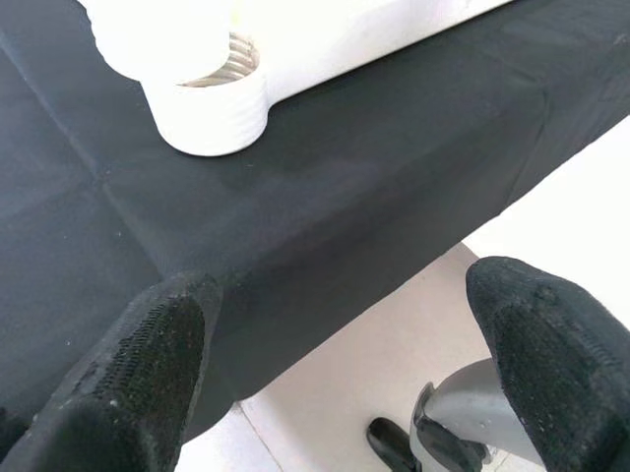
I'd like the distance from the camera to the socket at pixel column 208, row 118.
20.7 cm
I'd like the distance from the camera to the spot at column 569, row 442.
6.5 cm
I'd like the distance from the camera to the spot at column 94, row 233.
19.3 cm
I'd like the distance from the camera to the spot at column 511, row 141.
31.4 cm
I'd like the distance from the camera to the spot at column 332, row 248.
22.8 cm
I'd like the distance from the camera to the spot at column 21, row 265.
18.2 cm
